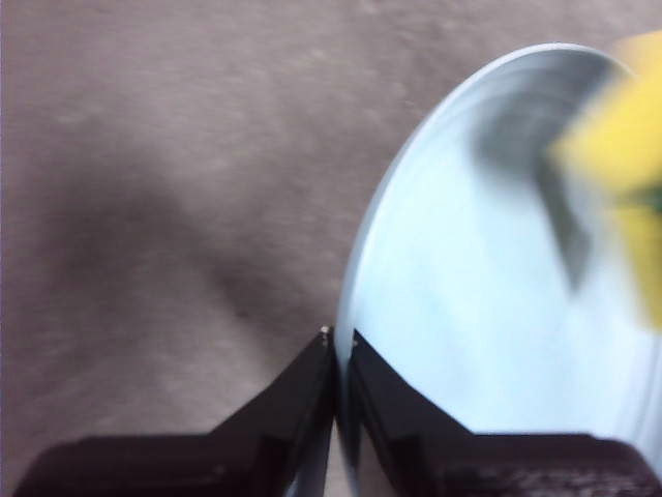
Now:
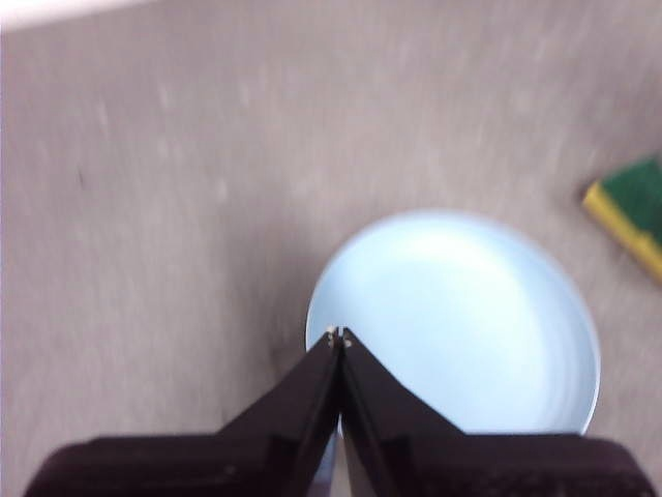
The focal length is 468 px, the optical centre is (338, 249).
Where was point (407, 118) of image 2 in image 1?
[222, 20]
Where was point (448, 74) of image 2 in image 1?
out of view
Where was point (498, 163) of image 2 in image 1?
[336, 89]
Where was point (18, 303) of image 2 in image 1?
out of view
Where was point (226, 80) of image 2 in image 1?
out of view
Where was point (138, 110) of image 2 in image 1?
out of view
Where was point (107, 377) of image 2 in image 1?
out of view
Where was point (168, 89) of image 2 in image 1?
out of view
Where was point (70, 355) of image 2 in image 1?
out of view
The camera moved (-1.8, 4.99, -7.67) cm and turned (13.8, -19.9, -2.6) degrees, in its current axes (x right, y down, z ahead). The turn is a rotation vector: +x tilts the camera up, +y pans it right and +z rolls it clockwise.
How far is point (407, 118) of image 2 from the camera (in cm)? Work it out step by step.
Match in image 1: (222, 20)
Lens distortion: small
Corrected for the turn = (222, 20) rotated by (-13.8, 19.9, 2.6) degrees = (397, 150)
Disparity in y = 150 - 118 = 32 px
Pixels from centre = 150 - 249 = -99 px
Depth = (focal length × move down - pixels from centre × move ahead) / disparity = (468 × 4.99 - (-99) × (-7.67)) / 32 = (2335.32 - 759.33) / 32 = 1575.99 / 32 = 49.2 cm
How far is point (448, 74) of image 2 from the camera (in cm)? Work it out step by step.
Match in image 1: out of view, so can't triangulate
Depth by eye ≈ 52.2 cm
